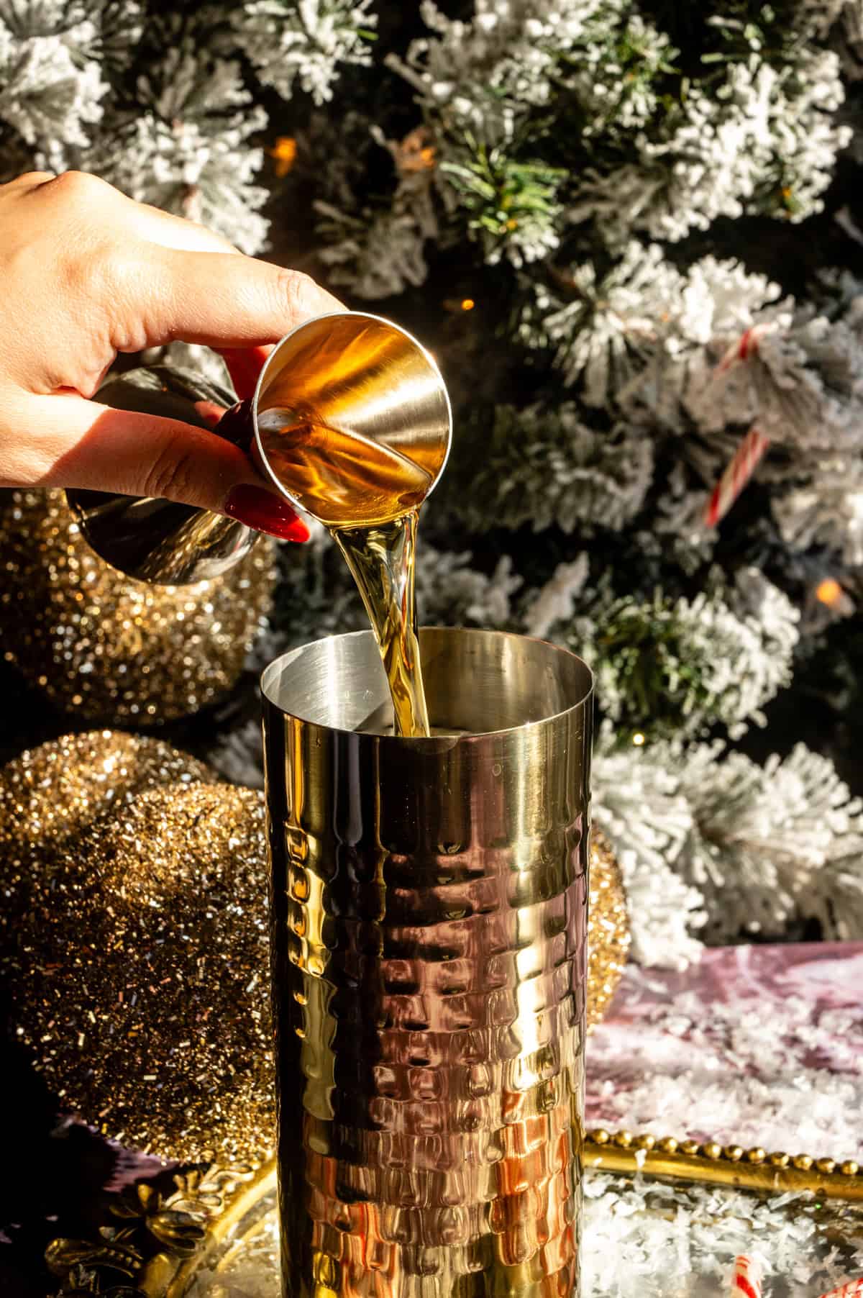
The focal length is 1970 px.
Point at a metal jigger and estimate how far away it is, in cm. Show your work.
Location: (287, 397)
Edge pixels: (93, 548), (432, 358)
Span in the image = √((432 - 93)² + (548 - 358)²) = 389 px
True span ≈ 10.4 cm
Depth = focal length · true span / span in the image = 1970 · 10.4 / 389 = 52.7 cm
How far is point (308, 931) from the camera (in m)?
0.489
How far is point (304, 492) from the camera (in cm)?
52.7
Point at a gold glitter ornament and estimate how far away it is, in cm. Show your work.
Location: (605, 928)
Edge pixels: (597, 1022), (605, 837)
Span in the image = √((605 - 597)² + (1022 - 837)²) = 185 px
True span ≈ 6.4 cm
Depth = focal length · true span / span in the image = 1970 · 6.4 / 185 = 68.2 cm
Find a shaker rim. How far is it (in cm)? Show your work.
Location: (432, 737)
Edge pixels: (261, 691), (593, 691)
Span in the image = 593 - 261 = 332 px
True span ≈ 8.3 cm
Depth = focal length · true span / span in the image = 1970 · 8.3 / 332 = 49.3 cm
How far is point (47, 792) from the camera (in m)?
0.684
